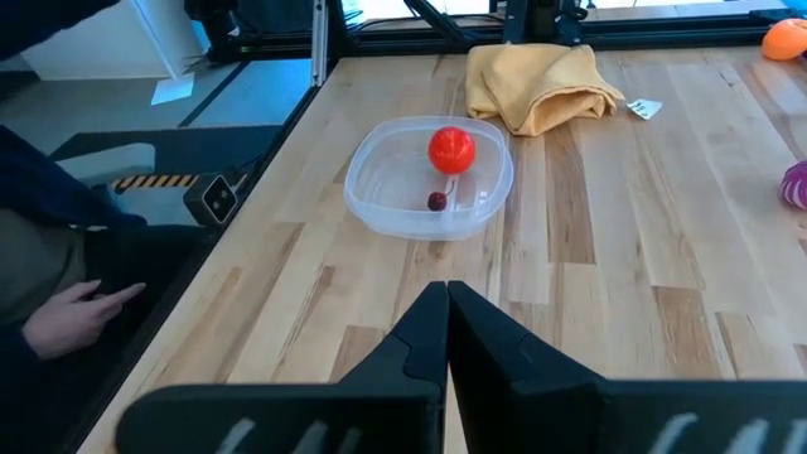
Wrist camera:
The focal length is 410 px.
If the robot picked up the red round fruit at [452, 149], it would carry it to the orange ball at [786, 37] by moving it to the right in the frame.
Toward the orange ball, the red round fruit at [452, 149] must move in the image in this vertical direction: up.
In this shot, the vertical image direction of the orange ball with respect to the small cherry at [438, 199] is up.
